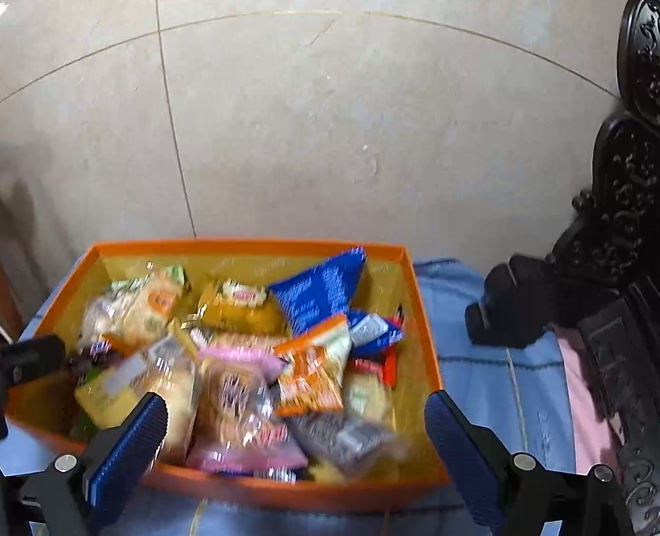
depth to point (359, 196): 36.4 cm.
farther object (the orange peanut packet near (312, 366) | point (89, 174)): Point (89, 174).
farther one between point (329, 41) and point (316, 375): Point (329, 41).
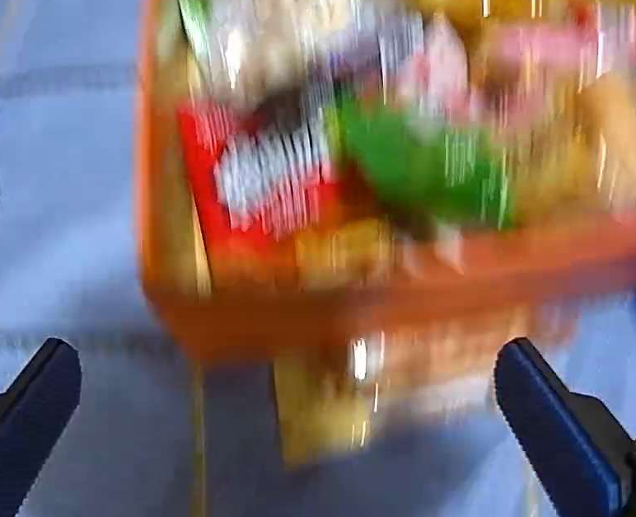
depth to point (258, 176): 20.1 cm.
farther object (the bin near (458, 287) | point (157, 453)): Point (157, 453).
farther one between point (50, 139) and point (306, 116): Point (50, 139).
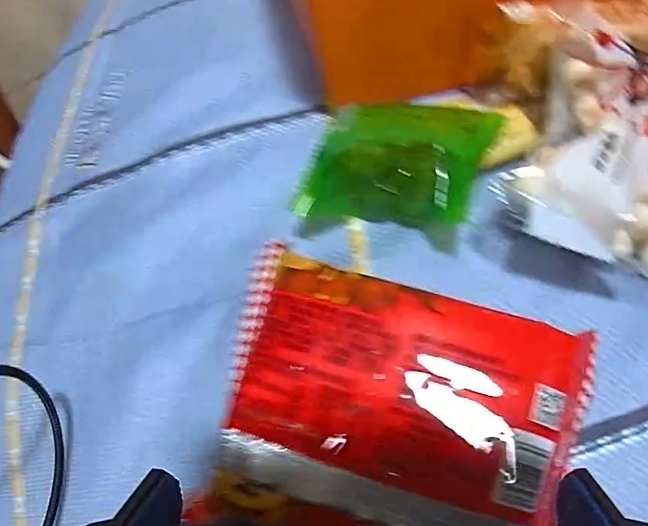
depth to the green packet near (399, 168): 15.3 cm.
